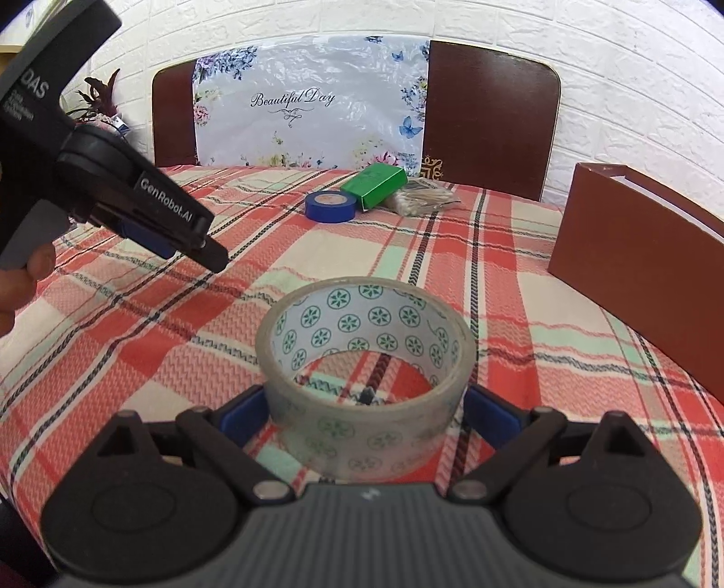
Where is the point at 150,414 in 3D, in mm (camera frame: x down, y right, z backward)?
(49, -107, -133)

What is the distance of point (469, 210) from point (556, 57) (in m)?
0.33

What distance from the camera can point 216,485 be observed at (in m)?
0.05

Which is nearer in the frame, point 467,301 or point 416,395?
point 416,395

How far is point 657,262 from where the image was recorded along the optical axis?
18.0cm

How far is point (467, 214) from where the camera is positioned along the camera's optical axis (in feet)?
1.24

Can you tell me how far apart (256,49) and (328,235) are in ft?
1.52

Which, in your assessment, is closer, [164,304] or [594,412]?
[594,412]

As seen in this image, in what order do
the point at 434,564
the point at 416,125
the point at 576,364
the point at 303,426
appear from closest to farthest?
the point at 434,564 < the point at 303,426 < the point at 576,364 < the point at 416,125

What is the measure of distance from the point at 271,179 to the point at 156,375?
383mm

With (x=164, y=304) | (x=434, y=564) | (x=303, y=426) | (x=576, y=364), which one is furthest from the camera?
(x=164, y=304)

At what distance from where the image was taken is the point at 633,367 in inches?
6.98

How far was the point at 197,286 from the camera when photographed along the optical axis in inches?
8.90

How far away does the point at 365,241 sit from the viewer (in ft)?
0.99

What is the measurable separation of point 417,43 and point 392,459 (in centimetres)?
55.4

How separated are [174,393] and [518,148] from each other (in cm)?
53.3

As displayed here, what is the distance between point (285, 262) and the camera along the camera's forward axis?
0.26 m

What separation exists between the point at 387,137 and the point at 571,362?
0.46 meters

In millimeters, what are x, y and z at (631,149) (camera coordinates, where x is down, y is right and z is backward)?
(-277, 439, -388)

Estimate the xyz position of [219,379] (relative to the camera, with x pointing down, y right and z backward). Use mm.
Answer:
(34, -77, -157)

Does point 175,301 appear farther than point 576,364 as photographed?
Yes

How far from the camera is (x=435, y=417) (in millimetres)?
102

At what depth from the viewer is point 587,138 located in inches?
16.20
